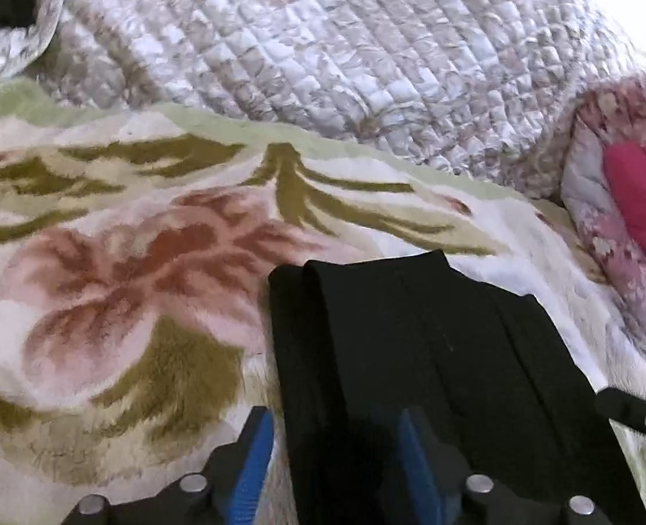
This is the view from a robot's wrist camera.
Operator: Please estimate how far the quilted beige bedspread at column 328, row 28 lies from the floral fleece blanket at column 79, row 283. Report lengths in mm. Roughly is fine. Leave out the unit.
Robot: 416
Operator: Please estimate how far pixel column 441, row 466 lies from the black pants at column 432, row 398. Report lengths in mm. Roughly is fine. Leave out the unit.
Robot: 79
Operator: Please estimate how far pixel column 308, row 146 lies from pixel column 79, row 75. Report lengths in mm. Roughly is fine. Leave out the unit.
Robot: 331
Operator: Please estimate how far pixel column 295, row 241 lies from pixel column 236, row 253. Report lengths in mm. Roughly is fine. Leave out the unit.
Robot: 53
